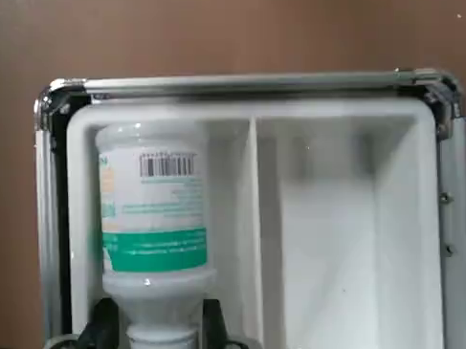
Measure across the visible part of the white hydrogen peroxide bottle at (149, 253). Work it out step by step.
Actual span ~ 3.9 cm
Endpoints: (104, 256), (207, 251)
Apparent span = sqrt((207 - 104)**2 + (256 - 251)**2) = 103 px
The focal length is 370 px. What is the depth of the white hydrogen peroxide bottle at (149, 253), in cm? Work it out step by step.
Distance = focal length * actual span / apparent span = 370 * 3.9 / 103 = 14.0 cm
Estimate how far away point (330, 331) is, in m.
0.174
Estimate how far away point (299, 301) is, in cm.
17.4
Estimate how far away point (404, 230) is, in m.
0.153
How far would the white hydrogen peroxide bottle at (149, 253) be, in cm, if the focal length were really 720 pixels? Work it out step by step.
Distance = focal length * actual span / apparent span = 720 * 3.9 / 103 = 27.3 cm
